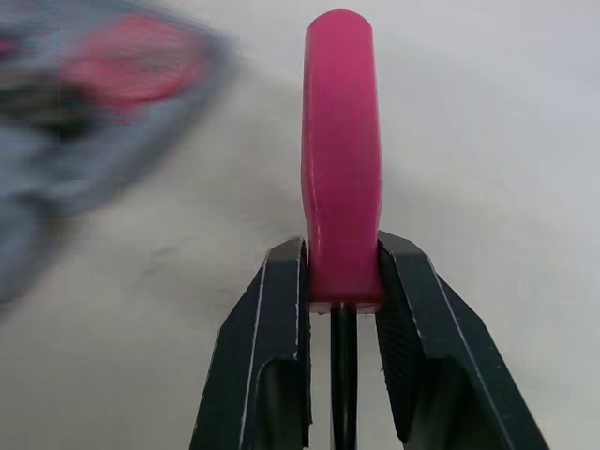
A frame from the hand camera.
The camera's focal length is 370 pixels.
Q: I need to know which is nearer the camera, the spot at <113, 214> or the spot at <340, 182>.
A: spot at <340, 182>
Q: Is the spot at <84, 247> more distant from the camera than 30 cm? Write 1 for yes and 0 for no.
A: 0
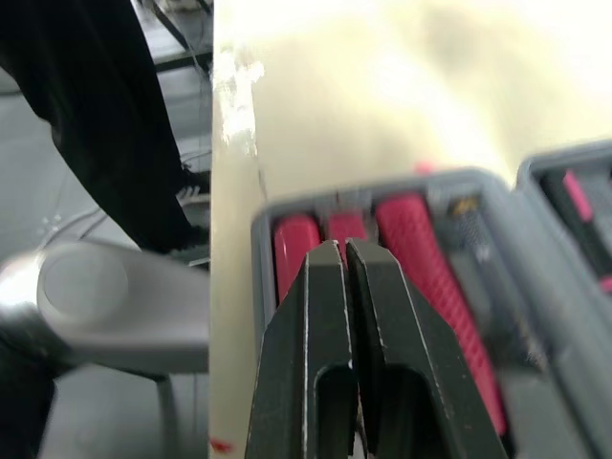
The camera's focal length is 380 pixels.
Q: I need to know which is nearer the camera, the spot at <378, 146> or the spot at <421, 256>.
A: spot at <421, 256>
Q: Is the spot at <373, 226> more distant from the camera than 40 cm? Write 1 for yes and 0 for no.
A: 0
